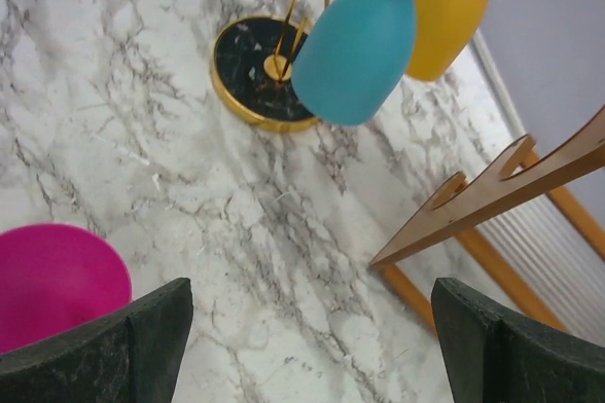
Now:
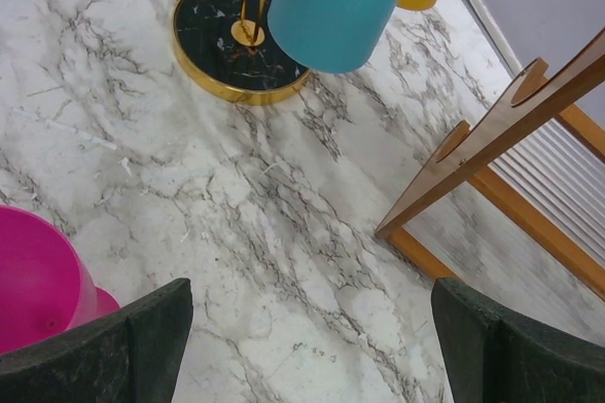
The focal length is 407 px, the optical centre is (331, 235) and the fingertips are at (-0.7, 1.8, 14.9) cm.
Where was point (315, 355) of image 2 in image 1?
[303, 369]
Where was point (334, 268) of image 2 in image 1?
[330, 293]
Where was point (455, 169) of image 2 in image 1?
[446, 224]
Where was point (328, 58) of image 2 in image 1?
[342, 113]
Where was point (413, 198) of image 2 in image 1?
[408, 240]
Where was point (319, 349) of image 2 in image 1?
[308, 364]
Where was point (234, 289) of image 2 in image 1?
[238, 302]
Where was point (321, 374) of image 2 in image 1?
[307, 387]
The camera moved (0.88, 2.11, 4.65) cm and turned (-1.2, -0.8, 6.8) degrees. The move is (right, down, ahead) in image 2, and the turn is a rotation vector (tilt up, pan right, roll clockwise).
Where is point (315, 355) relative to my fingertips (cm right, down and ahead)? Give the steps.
Match in image 1: (303, 369)
Lens distortion: small
Without the rotation = (303, 369) rotated by (1.2, 0.8, -6.8) degrees = (324, 362)
Shift in x = 324 - 315 = 9 px, too small to triangulate
Depth: about 37.3 cm
Right of the camera = (x - centre x) * depth / focal length = (315 - 331) * 37.3 / 407 = -1.5 cm
Down from the camera = (y - centre y) * depth / focal length = (355 - 235) * 37.3 / 407 = 11.0 cm
Offset = (right, down, depth) - fingertips = (-1.5, 11.0, 37.3) - (-0.7, 1.8, 14.9) = (-0.8, 9.2, 22.4) cm
Between the fingers? no
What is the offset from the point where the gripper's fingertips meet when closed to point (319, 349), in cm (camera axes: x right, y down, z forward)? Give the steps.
Match in image 1: (308, 364)
Lens distortion: small
Without the rotation = (308, 364) rotated by (1.2, 0.8, -6.8) degrees = (329, 356)
Shift in x = 329 - 319 = 10 px
Pixels from centre = 329 - 331 = -2 px
Depth = (focal length * move right - pixels from centre * move ahead) / shift = (407 * 0.88 - (-2) * 4.65) / 10 = (358.16 - (-9.3)) / 10 = 367.46 / 10 = 36.7 cm
Right of the camera = (x - centre x) * depth / focal length = (319 - 331) * 36.7 / 407 = -1.1 cm
Down from the camera = (y - centre y) * depth / focal length = (349 - 235) * 36.7 / 407 = 10.3 cm
Offset = (right, down, depth) - fingertips = (-1.1, 10.3, 36.7) - (-0.7, 1.8, 14.9) = (-0.4, 8.5, 21.8) cm
Between the fingers? no
